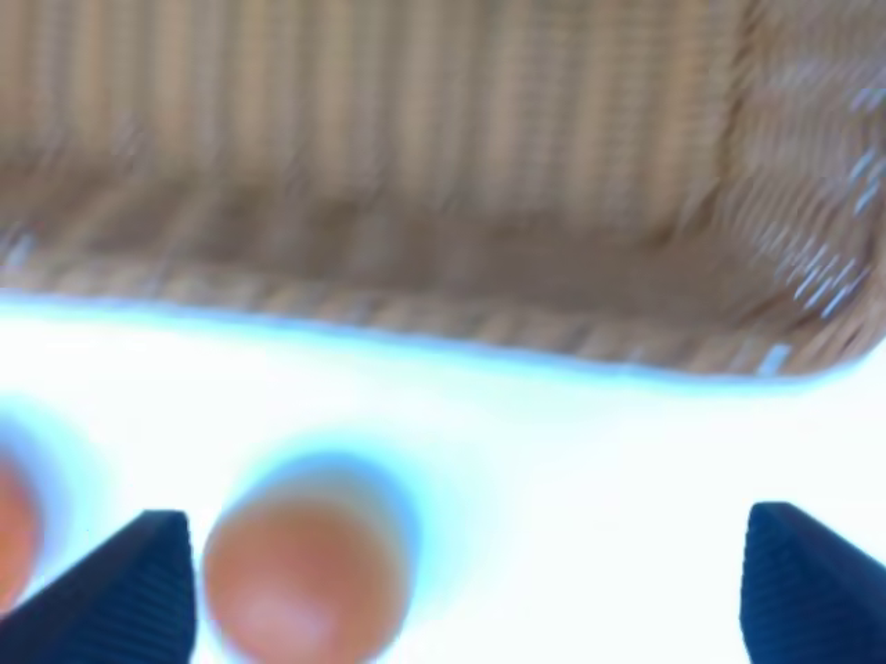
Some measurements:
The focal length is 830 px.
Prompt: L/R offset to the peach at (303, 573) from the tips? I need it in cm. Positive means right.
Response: -4.6

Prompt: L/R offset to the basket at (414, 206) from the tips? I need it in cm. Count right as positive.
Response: -1.3

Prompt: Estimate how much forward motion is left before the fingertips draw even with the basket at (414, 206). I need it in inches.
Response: 6.5

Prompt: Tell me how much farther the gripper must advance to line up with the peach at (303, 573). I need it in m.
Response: 0.108

